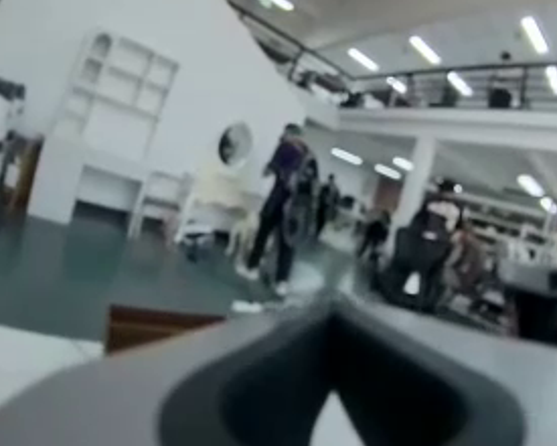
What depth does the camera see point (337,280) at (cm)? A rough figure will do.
Approx. 399 cm.
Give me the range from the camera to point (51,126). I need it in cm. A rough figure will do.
Approx. 268 cm.
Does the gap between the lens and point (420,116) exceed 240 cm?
Yes.
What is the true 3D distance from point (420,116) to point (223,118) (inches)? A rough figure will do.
Approx. 120 in.
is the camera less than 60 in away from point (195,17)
No.
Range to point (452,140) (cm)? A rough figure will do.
Approx. 387 cm.
